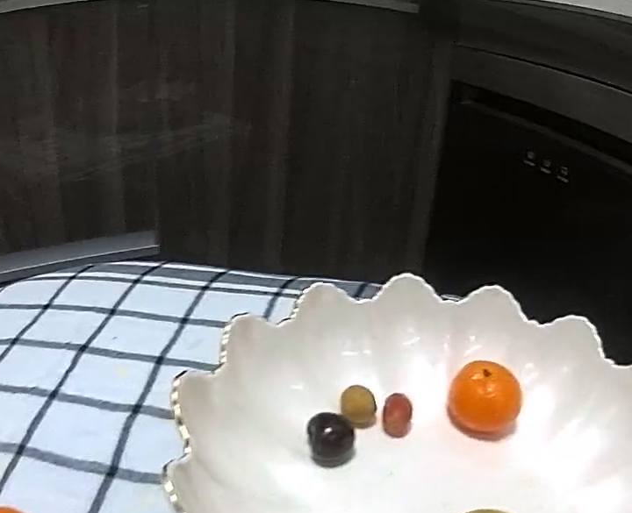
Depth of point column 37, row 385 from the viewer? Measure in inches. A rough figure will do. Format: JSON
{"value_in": 13}
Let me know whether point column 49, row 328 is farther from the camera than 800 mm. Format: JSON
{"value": false}
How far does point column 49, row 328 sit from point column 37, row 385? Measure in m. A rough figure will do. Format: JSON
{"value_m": 0.07}
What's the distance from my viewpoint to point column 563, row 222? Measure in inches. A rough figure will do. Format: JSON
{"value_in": 23}
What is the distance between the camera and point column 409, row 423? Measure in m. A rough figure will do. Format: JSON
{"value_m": 0.31}
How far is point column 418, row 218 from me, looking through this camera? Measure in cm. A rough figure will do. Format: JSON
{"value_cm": 84}
